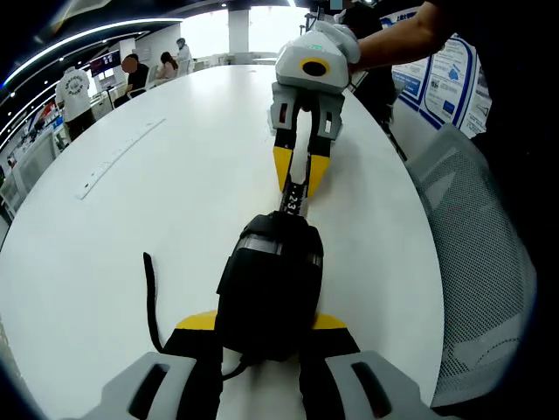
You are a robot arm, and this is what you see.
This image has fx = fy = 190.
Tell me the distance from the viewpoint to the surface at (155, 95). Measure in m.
From where the picture was taken, the surface at (155, 95) is about 0.598 meters away.
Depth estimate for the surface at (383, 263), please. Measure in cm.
The z-distance from the camera to the surface at (383, 263) is 17.4 centimeters.
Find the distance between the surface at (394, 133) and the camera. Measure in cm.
Seen from the camera, the surface at (394, 133) lies at a depth of 177.1 centimeters.
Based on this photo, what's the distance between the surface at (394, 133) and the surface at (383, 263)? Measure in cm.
The actual distance between the surface at (394, 133) and the surface at (383, 263) is close to 247.1 centimeters.
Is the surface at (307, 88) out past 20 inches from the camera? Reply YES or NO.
NO
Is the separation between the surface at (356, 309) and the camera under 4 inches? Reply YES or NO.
NO
